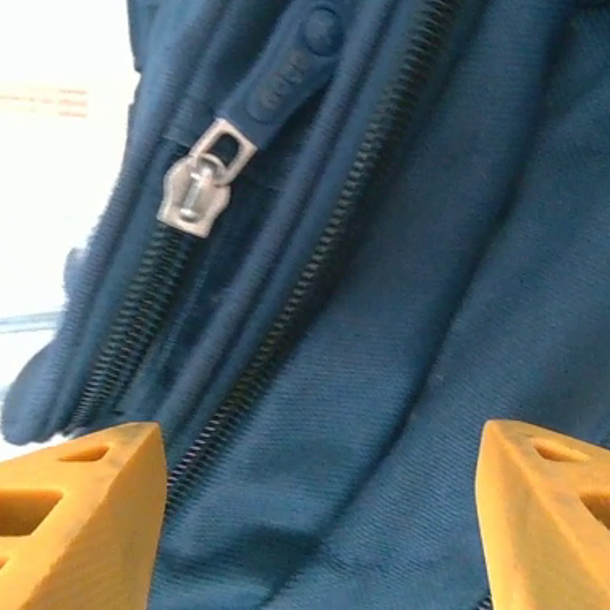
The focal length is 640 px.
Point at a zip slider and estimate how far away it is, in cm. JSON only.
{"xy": [295, 68], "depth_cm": 12.2}
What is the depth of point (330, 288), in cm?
13.2
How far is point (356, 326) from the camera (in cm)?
13.5
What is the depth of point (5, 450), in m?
0.633
